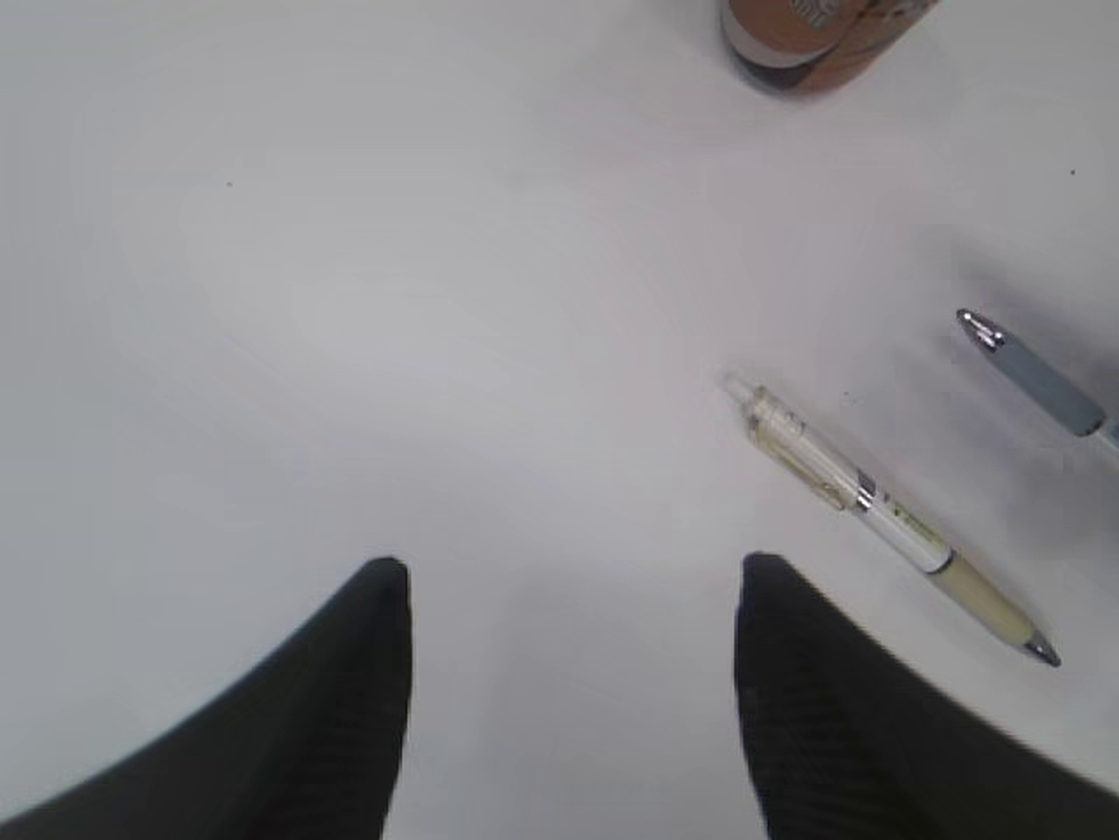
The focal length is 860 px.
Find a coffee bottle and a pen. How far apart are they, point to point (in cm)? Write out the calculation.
Coffee bottle: at (798, 44), depth ~ 26.0 cm
Pen: at (778, 433), depth ~ 28.2 cm
Offset in the image plane ~ 11.8 cm
Depth offset = 28.2 - 26.0 = 2.2 cm
Total distance = sqrt(offset in the image plane**2 + depth offset**2) = sqrt(11.8**2 + 2.2**2) = 12.0 cm
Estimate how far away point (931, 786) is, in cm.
6.8
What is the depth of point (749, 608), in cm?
11.1
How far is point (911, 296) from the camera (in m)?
0.30
